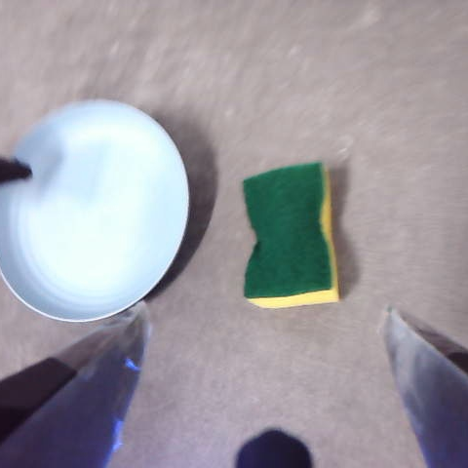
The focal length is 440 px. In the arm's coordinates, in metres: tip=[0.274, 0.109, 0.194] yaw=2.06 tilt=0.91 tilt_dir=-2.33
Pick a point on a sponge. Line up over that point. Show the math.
Sponge: at (292, 267)
Spot straight below the gripper: (371, 394)
Error right in the image ≈ -0.040 m
Error up in the image ≈ 0.081 m
Image right, in the arm's axes = (cos(yaw), sin(yaw)) = (cos(2.06), sin(2.06)) = (-0.470, 0.883)
Image up, in the arm's axes = (-sin(yaw), cos(yaw)) = (-0.883, -0.470)
Move = error right × image right + error up × image up = -0.040 × (-0.470, 0.883) + 0.081 × (-0.883, -0.470) = (-0.053, -0.073) m
Target = tip + move = (0.274, 0.109) + (-0.053, -0.073) = (0.221, 0.036) m
Distance to move = √((-0.053)² + (-0.073)²) = 0.090 m
Lined up already (within 0.02 m)? 0.090 ≥ 0.02, so no
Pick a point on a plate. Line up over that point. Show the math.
Plate: at (87, 233)
Spot straight below the gripper: (371, 394)
Error right in the image ≈ -0.264 m
Error up in the image ≈ 0.162 m
Image right, in the arm's axes = (cos(yaw), sin(yaw)) = (cos(2.06), sin(2.06)) = (-0.470, 0.883)
Image up, in the arm's axes = (-sin(yaw), cos(yaw)) = (-0.883, -0.470)
Move = error right × image right + error up × image up = -0.264 × (-0.470, 0.883) + 0.162 × (-0.883, -0.470) = (-0.019, -0.309) m
Target = tip + move = (0.274, 0.109) + (-0.019, -0.309) = (0.255, -0.200) m
Distance to move = √((-0.019)² + (-0.309)²) = 0.310 m
Lined up already (within 0.02 m)? 0.310 ≥ 0.02, so no
